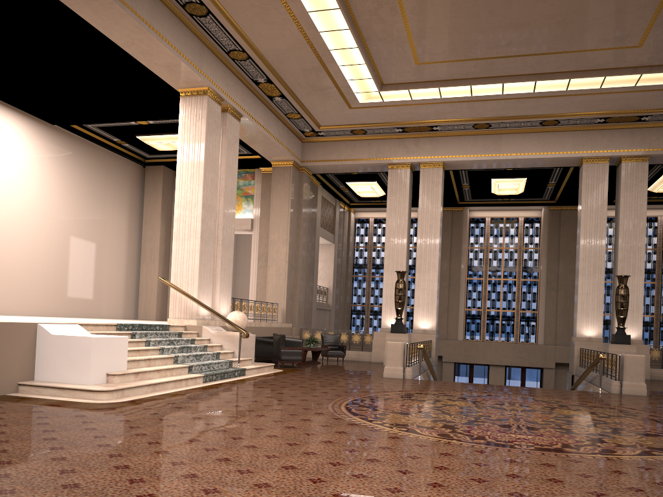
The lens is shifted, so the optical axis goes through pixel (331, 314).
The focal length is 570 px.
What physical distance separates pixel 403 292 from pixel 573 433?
1024 cm

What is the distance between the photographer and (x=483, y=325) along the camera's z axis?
24.5 meters

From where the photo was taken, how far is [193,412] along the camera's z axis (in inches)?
271

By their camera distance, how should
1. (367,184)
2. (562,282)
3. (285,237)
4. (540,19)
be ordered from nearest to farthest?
(540,19) < (285,237) < (367,184) < (562,282)

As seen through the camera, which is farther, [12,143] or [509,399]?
[12,143]

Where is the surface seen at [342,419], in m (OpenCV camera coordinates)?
(0.14, 1.27, 6.86)

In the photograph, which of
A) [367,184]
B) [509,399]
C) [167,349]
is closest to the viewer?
[509,399]

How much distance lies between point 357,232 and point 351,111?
32.3 ft

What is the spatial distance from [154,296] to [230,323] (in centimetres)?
879

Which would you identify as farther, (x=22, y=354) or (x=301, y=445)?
(x=22, y=354)

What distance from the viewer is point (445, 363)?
944 inches

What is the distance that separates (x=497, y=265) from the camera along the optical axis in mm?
24401

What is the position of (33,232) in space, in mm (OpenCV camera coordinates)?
(-8078, -2204, 15455)

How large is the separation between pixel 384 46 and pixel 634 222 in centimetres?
893

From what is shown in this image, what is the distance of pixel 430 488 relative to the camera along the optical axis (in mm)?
4087

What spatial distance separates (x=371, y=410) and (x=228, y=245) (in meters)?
7.79

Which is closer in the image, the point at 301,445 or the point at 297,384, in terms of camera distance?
the point at 301,445

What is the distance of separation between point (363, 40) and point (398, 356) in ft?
23.1

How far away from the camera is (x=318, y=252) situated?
21496mm

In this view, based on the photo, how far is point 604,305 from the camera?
76.2ft

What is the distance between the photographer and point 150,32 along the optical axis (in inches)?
415

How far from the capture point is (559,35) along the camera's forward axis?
39.5 feet

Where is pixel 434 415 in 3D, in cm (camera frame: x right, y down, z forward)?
(137, 135, 755)
